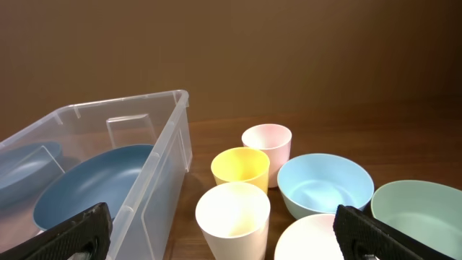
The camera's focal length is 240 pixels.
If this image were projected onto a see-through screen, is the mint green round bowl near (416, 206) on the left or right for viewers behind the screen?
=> left
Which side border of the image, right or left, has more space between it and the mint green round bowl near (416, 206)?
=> left
